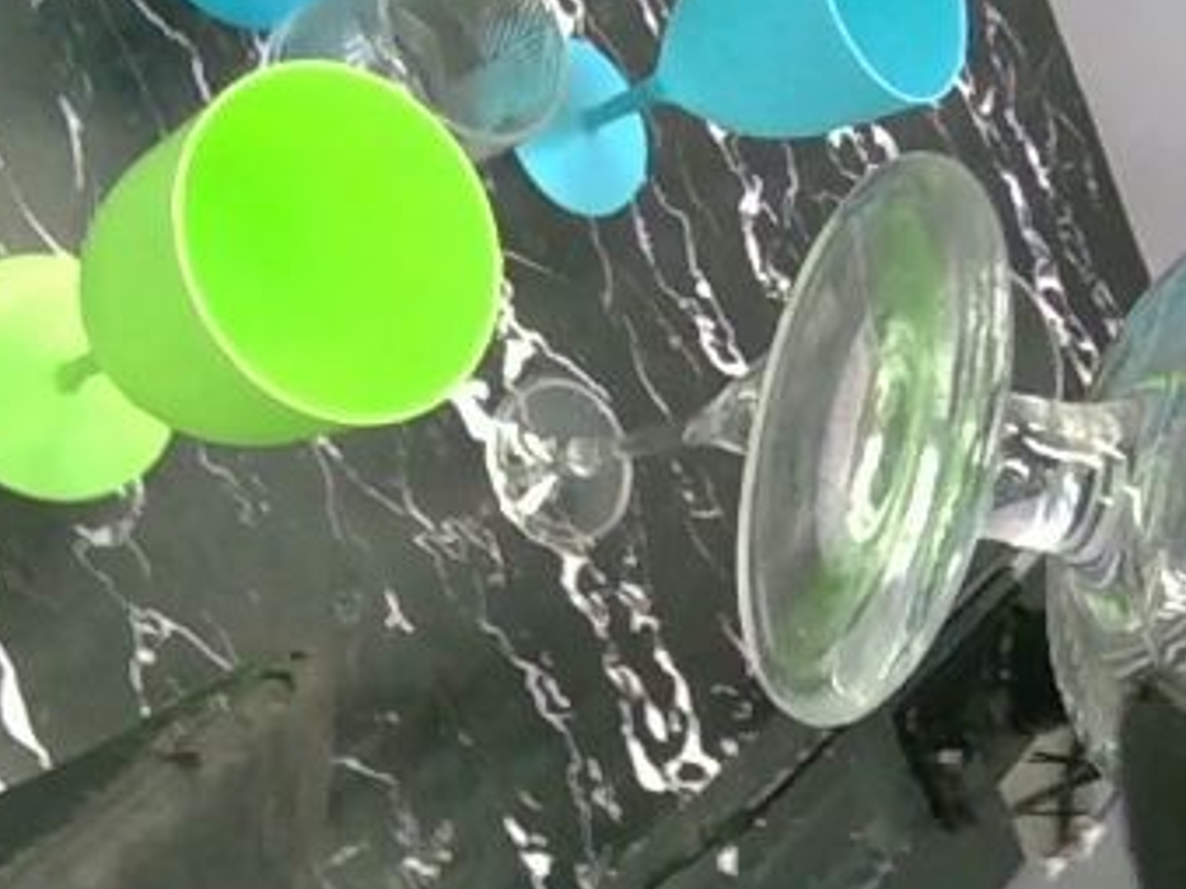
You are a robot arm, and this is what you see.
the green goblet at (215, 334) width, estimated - 0.069 metres
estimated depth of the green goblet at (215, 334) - 0.313 metres
